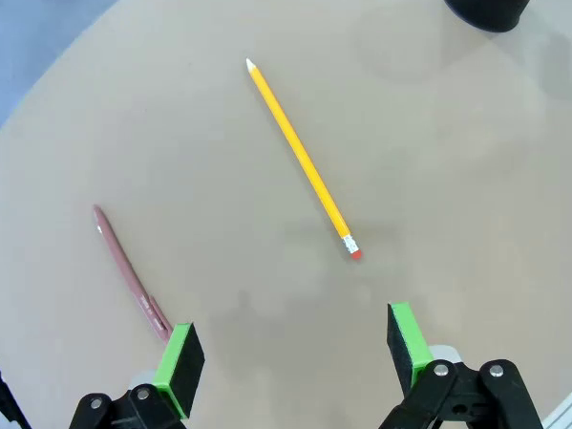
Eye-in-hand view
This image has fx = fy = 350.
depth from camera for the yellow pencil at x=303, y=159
Estimated at 25.4 cm.
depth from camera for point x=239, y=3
Estimated at 28.9 cm.
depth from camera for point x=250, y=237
Estimated at 25.9 cm.
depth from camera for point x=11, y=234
Estimated at 30.7 cm.
